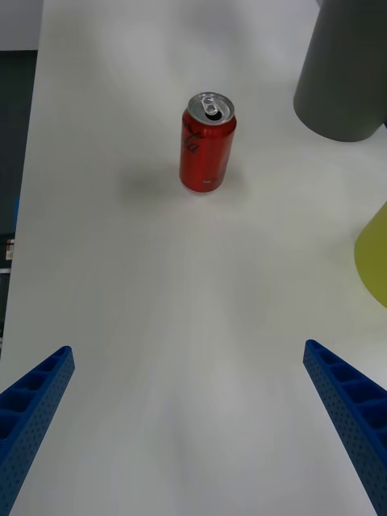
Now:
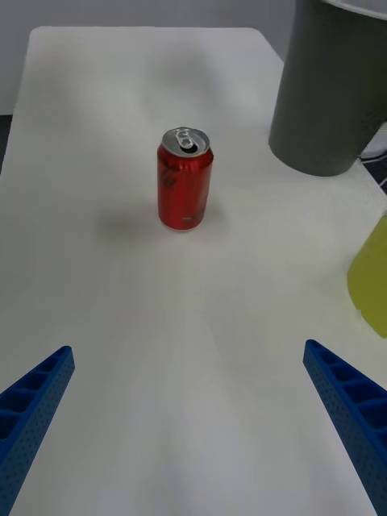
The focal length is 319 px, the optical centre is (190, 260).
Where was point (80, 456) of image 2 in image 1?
[109, 386]
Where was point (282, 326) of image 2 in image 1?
[289, 288]
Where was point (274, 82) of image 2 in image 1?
[306, 33]
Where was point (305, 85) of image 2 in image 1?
[337, 46]
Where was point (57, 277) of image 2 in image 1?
[86, 233]
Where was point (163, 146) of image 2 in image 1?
[188, 112]
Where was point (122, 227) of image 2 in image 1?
[146, 188]
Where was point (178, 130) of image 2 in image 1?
[204, 95]
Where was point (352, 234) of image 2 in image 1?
[367, 203]
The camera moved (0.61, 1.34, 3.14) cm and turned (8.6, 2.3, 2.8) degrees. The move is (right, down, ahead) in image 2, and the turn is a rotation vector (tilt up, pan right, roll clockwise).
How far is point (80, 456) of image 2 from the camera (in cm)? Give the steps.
In image 1: (109, 386)
Lens distortion: too large to triangulate
Estimated depth ≈ 27.6 cm
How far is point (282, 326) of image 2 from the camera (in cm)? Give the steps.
In image 1: (289, 288)
Lens distortion: small
Without the rotation = (289, 288) rotated by (-8.6, -2.3, -2.8) degrees = (280, 332)
Parallax in y = 332 - 326 = 6 px, too small to triangulate
Estimated depth ≈ 37.4 cm
